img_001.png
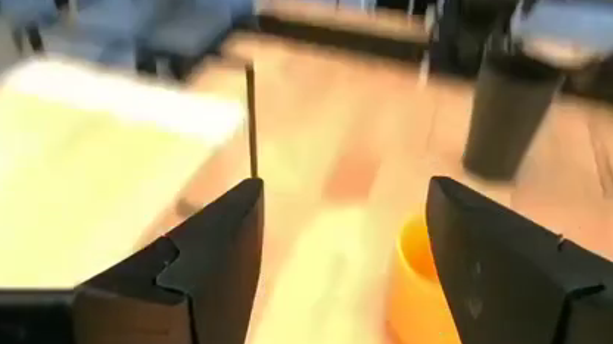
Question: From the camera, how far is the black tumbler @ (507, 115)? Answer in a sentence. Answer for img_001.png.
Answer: The camera depth at the black tumbler @ (507, 115) is 468 mm.

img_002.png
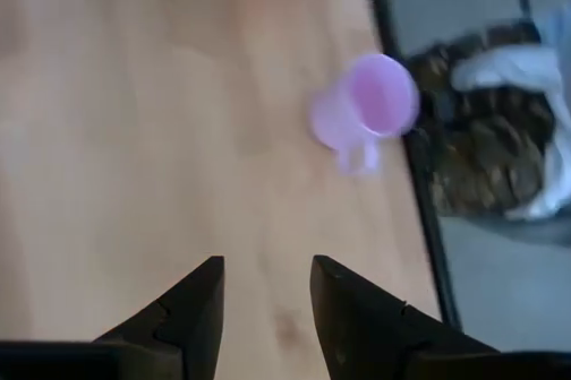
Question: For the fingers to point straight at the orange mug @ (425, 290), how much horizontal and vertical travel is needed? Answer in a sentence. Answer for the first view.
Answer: The end effector points straight at the orange mug @ (425, 290) after shifting 70 mm right and 158 mm down.

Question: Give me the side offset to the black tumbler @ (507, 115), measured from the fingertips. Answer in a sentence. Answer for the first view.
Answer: Measured left/right from the fingertips, the black tumbler @ (507, 115) sits 191 mm right.

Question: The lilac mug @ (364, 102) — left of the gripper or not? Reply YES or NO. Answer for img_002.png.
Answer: NO

